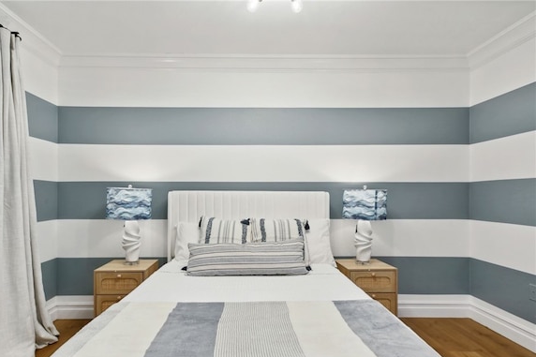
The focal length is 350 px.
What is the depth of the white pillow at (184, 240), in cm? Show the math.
Opposite edges: (189, 221), (185, 261)
True span ≈ 36.8 cm
Span in pixels = √((189 - 185)² + (261 - 221)²) = 40 px
Distance from the camera = focal length · true span / span in pixels = 350 · 36.8 / 40 = 322.0 cm
